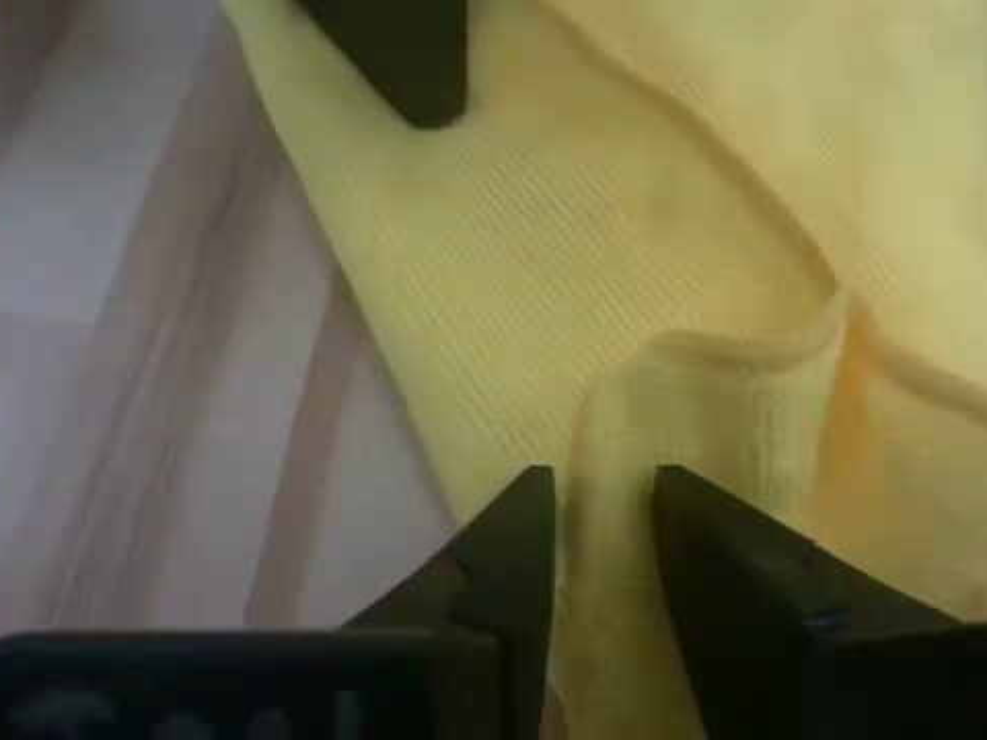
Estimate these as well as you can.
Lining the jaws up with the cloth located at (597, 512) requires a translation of 0.1 cm left and 0.8 cm down.
